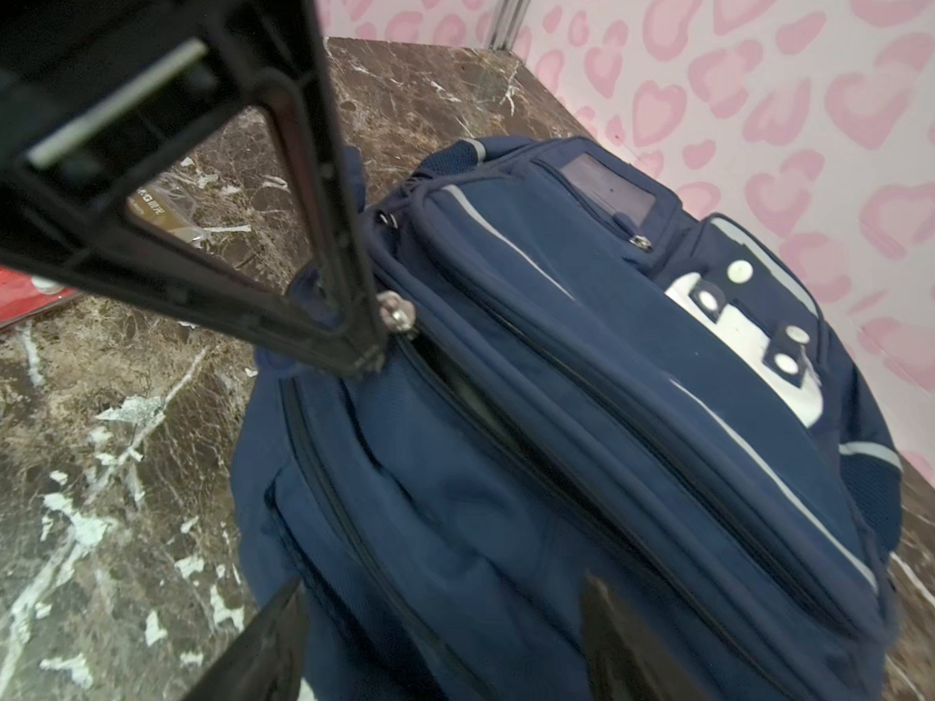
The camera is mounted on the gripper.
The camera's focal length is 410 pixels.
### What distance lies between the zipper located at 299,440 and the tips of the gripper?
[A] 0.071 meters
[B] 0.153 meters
A

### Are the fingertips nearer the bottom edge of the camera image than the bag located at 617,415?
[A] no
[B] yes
B

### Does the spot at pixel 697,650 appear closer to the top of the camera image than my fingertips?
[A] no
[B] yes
A

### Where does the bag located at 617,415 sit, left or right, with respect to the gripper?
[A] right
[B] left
A

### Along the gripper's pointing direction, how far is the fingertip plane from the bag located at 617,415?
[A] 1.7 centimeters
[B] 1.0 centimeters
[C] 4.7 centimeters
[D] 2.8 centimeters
C

